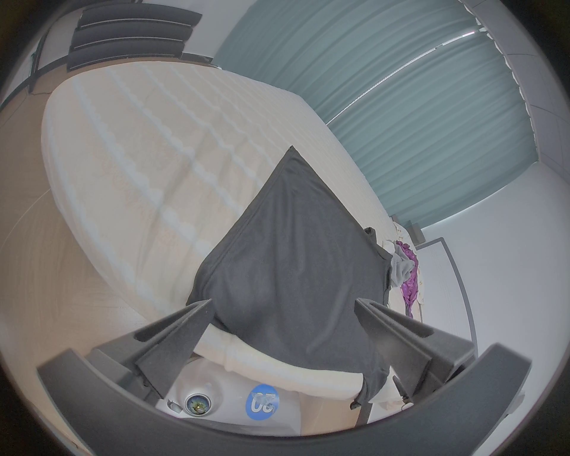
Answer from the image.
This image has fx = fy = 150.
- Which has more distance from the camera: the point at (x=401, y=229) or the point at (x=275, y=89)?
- The point at (x=401, y=229) is further away.
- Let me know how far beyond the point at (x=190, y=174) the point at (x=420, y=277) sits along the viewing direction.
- That's about 0.885 meters.
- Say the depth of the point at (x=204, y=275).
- Depth: 0.145 meters.
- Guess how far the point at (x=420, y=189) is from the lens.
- Looks like 1.375 meters.
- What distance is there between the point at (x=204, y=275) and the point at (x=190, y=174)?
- Close to 0.129 meters.
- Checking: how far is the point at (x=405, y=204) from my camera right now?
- I'd estimate 1.561 meters.
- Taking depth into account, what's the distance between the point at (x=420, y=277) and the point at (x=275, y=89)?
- Just about 1.778 meters.
